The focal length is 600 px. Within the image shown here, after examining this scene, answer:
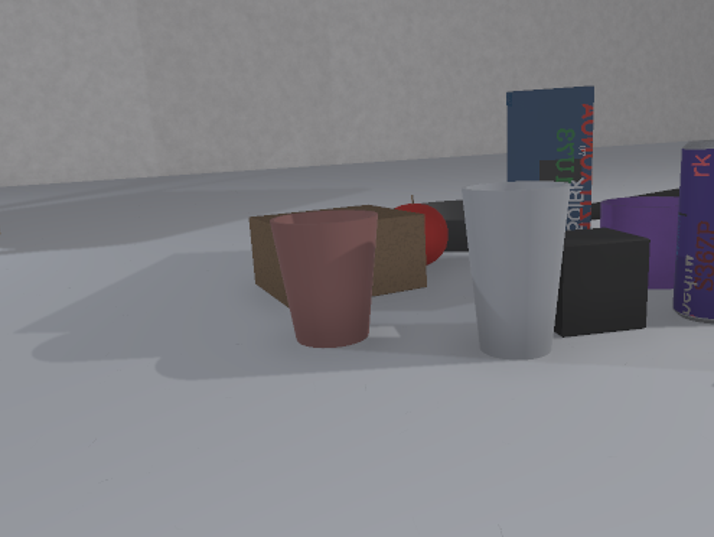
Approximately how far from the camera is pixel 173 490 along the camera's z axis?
0.883 feet

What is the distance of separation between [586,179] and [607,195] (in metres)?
0.917

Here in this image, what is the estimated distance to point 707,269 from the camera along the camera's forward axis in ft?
1.404

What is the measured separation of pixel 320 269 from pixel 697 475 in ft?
0.842

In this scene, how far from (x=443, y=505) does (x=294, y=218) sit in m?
0.283

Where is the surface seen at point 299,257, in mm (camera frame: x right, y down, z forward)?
(-40, -8, 421)

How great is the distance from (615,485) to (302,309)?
0.249 meters

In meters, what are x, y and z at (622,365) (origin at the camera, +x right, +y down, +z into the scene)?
(0.168, 0.062, 0.371)

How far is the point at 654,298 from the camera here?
51.2cm

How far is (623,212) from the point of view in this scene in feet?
1.780

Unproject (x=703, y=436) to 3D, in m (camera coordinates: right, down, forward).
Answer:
(0.167, 0.081, 0.281)

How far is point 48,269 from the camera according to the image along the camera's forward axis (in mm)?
824

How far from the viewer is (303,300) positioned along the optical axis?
432 mm

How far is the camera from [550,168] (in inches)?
18.86

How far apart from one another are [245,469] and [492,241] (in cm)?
20.1

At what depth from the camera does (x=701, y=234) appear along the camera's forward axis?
0.427m

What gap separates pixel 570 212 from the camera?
1.580 feet
